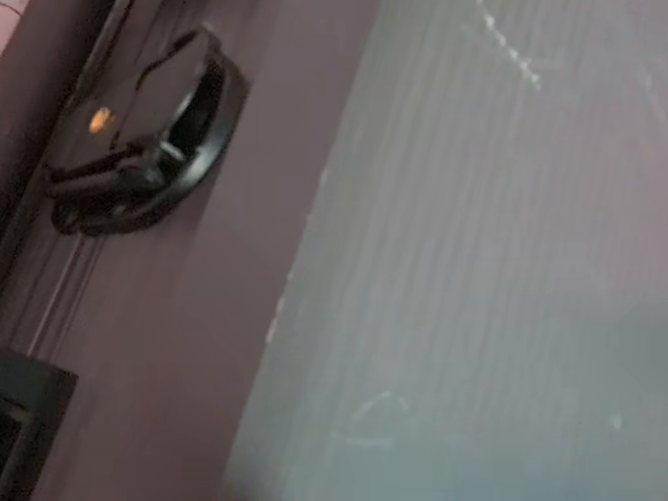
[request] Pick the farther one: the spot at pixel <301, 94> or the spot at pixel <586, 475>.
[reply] the spot at pixel <586, 475>
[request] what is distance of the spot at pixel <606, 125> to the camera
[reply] about 6.7 inches
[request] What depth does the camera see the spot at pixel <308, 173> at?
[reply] about 3.7 inches
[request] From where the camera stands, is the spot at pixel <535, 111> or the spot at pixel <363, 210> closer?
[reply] the spot at pixel <363, 210>
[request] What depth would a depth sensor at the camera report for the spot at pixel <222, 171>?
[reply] about 3.9 inches
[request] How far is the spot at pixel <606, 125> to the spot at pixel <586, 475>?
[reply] about 2.8 inches
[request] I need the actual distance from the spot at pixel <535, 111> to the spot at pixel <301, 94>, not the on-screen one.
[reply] about 2.5 inches
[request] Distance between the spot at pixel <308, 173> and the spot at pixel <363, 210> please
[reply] about 0.5 inches
